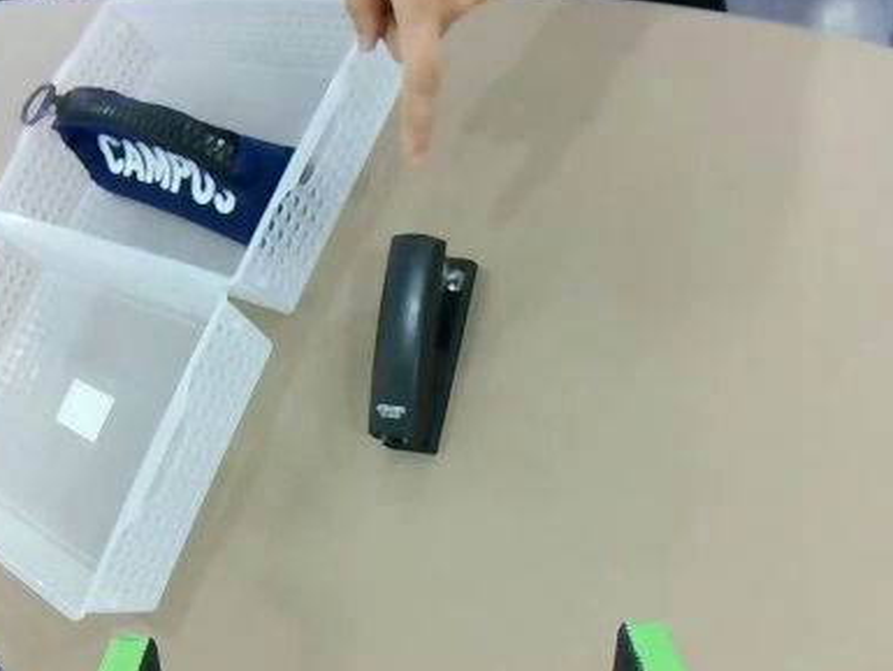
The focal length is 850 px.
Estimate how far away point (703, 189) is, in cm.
44.8
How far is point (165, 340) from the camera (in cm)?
58.6
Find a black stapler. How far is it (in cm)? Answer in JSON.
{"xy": [420, 340], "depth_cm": 44.8}
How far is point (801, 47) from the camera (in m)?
0.443
